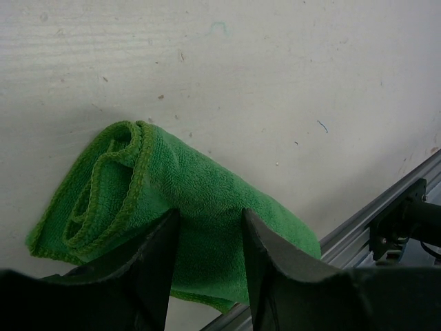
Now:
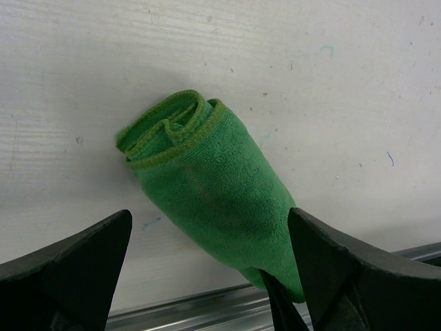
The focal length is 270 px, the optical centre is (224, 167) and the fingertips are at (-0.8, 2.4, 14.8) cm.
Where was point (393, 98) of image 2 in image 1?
[305, 64]
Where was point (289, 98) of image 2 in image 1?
[193, 94]
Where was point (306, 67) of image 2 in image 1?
[201, 53]
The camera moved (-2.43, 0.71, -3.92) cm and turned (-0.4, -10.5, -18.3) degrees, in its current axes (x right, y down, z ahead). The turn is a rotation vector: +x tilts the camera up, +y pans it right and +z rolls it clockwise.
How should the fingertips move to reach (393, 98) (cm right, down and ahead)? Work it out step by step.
Same point in image 1: (305, 64)
Lens distortion: small
Corrected for the turn = (305, 64) rotated by (0.4, 10.5, 18.3) degrees = (395, 94)
Shift in y = 94 - 98 = -4 px, too small to triangulate
Depth: about 26.1 cm
Right of the camera: about 16.5 cm
Down from the camera: about -6.8 cm
Offset = (right, down, depth) - fingertips = (16.5, -6.8, 26.1) - (-0.8, 2.4, 14.8) = (17.3, -9.2, 11.3) cm
Between the fingers? no
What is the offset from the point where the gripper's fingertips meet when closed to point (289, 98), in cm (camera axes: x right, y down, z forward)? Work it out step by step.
Same point in image 1: (193, 94)
Lens distortion: small
Corrected for the turn = (193, 94) rotated by (0.4, 10.5, 18.3) degrees = (267, 94)
Shift in x = 267 - 289 = -22 px
Pixels from centre = 267 - 224 = 43 px
Depth = (focal length * move right - pixels from centre * move ahead) / shift = (270 * (-2.43) - 43 * (-3.92)) / (-22) = (-656.1 - (-168.56)) / (-22) = -487.54 / (-22) = 22.2 cm
Right of the camera = (x - centre x) * depth / focal length = (289 - 224) * 22.2 / 270 = 5.3 cm
Down from the camera = (y - centre y) * depth / focal length = (98 - 167) * 22.2 / 270 = -5.7 cm
Offset = (right, down, depth) - fingertips = (5.3, -5.7, 22.2) - (-0.8, 2.4, 14.8) = (6.1, -8.1, 7.4) cm
Between the fingers? no
